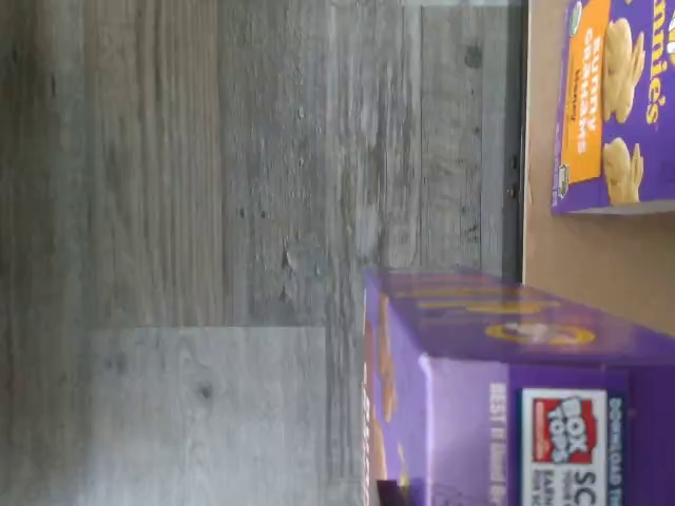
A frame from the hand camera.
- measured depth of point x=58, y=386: 50.4 centimetres.
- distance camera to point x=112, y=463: 50.7 centimetres.
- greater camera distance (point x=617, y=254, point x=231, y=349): Point x=231, y=349.
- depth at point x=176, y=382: 50.4 centimetres.
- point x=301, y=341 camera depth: 50.3 centimetres.
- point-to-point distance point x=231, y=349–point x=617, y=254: 29.3 centimetres.
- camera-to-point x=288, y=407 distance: 50.6 centimetres.
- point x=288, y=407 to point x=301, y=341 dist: 5.4 centimetres.
